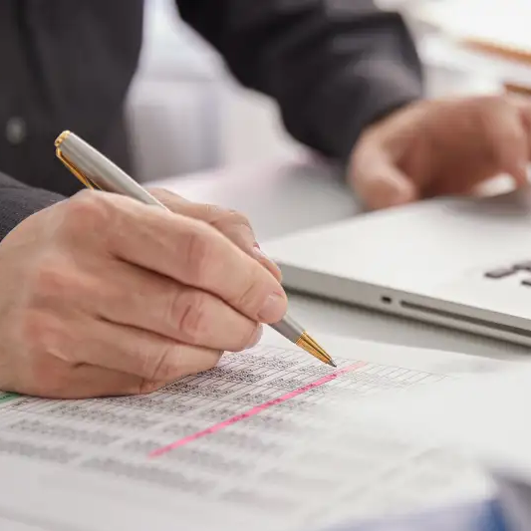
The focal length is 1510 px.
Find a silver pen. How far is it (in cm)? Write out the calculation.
Position in the image: (129, 186)
Endpoints: (59, 136), (336, 366)
Size in the image = √((336 − 59)² + (366 − 136)²) = 360 px
Real size ≈ 12.5 cm
Distance from the camera = focal length × real size ÷ size in the image = 1510 × 12.5 ÷ 360 = 52.4 cm
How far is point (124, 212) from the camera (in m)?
0.505
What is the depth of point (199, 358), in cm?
51.9
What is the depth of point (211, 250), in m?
0.498
